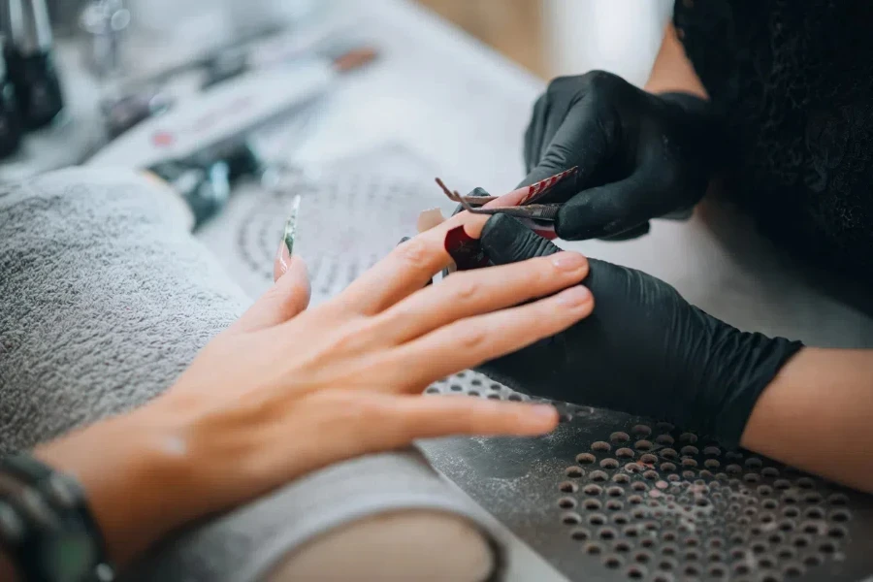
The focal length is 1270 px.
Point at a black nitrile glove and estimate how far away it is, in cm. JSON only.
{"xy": [638, 348], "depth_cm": 64.9}
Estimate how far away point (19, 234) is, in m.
0.736
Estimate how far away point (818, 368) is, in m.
0.649
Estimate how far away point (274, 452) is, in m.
0.584
